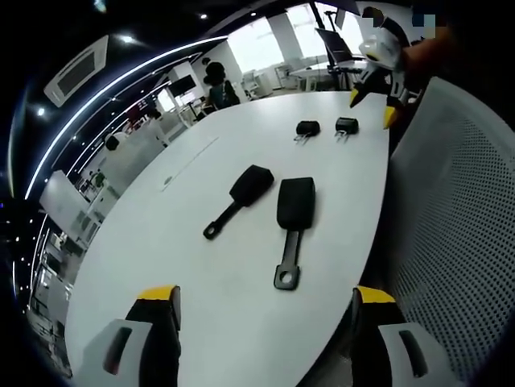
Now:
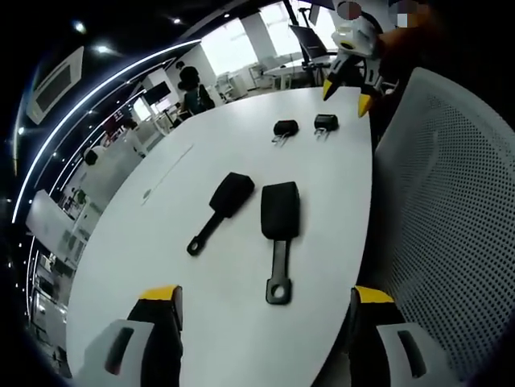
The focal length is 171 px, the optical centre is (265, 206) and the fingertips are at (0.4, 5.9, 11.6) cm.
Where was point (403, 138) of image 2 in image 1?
[418, 145]
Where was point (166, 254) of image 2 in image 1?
[180, 239]
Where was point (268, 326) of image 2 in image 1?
[273, 311]
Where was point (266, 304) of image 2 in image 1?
[274, 289]
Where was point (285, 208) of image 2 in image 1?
[301, 201]
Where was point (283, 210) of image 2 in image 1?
[299, 203]
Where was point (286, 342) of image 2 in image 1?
[288, 327]
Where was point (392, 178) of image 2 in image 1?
[405, 182]
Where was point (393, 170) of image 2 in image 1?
[407, 174]
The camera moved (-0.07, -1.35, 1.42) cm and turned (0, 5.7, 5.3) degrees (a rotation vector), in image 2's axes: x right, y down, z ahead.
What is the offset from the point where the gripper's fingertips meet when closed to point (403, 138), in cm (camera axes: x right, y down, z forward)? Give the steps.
Same point in image 1: (418, 145)
Lens distortion: too large to triangulate
Depth by eye ≈ 16.8 cm
Right of the camera ≈ 19.4 cm
Down from the camera ≈ -9.6 cm
From the fingertips = (right, down, depth) - fingertips = (19.4, -9.6, 16.8) - (0.4, 5.9, 11.6) = (19.0, -15.5, 5.2) cm
Between the fingers? no
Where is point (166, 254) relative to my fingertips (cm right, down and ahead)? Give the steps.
Same point in image 1: (180, 239)
Lens distortion: too large to triangulate
Depth by eye ≈ 27.3 cm
Right of the camera ≈ -18.7 cm
Down from the camera ≈ 9.0 cm
From the fingertips = (right, down, depth) - fingertips = (-18.7, 9.0, 27.3) - (0.4, 5.9, 11.6) = (-19.1, 3.1, 15.7) cm
Between the fingers? no
